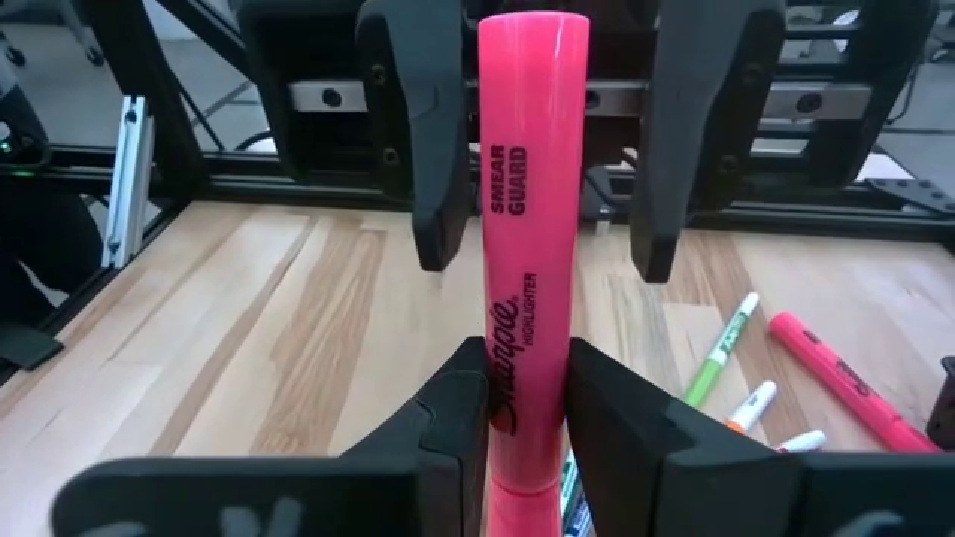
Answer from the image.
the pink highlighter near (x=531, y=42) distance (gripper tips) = 6.4cm
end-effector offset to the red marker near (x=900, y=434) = right: 23.3cm, down: 13.0cm and forward: 13.0cm
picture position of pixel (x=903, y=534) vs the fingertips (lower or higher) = lower
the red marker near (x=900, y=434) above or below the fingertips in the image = below
